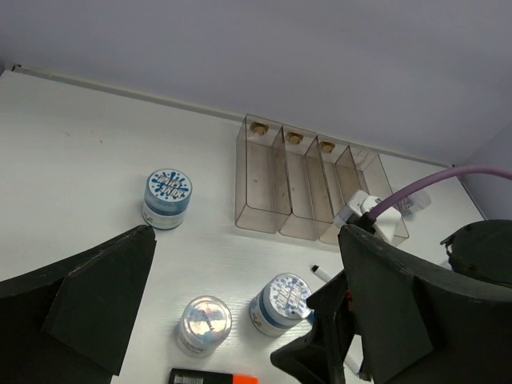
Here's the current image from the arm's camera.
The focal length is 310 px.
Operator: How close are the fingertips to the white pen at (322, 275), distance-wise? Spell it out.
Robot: Forty centimetres.
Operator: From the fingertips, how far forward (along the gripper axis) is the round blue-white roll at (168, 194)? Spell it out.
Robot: Nineteen centimetres.
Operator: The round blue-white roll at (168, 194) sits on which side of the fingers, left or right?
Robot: Left.
